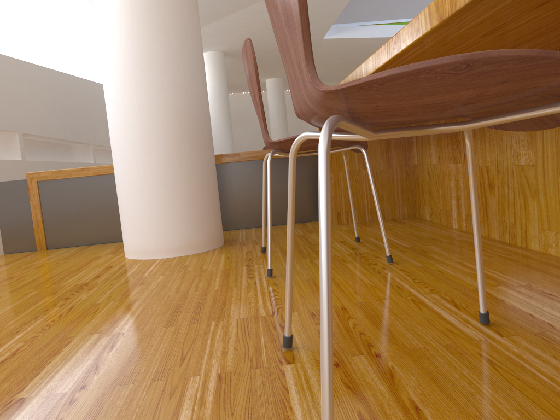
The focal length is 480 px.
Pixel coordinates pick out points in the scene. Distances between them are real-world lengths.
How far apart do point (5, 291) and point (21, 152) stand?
3.36 m

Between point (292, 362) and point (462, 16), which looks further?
point (462, 16)

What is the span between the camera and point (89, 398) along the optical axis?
0.74 m

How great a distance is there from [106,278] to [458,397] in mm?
1293

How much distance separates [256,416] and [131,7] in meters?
1.68

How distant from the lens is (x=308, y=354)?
32.4 inches

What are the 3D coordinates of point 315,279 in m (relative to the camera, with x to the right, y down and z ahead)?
(0.10, 0.19, 1.34)

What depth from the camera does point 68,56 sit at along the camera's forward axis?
645 centimetres

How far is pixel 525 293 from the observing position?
3.41 feet

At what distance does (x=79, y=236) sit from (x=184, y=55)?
1.20m

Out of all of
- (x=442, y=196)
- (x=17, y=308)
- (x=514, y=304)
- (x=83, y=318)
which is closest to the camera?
(x=514, y=304)

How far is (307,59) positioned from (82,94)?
263 inches

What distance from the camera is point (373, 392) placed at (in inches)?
26.3

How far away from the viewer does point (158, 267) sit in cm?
175

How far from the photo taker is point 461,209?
1906 millimetres

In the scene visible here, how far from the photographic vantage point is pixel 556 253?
134 cm

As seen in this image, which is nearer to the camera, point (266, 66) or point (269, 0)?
point (269, 0)

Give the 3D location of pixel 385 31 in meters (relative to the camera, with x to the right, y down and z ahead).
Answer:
(1.92, -3.24, 8.83)

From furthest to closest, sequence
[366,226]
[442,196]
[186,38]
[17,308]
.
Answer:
1. [366,226]
2. [442,196]
3. [186,38]
4. [17,308]

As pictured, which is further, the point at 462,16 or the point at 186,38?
the point at 186,38

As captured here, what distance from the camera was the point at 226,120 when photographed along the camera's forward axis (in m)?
8.97

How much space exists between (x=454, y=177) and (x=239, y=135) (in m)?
11.7

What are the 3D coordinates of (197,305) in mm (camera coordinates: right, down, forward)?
(-204, 235, 1196)
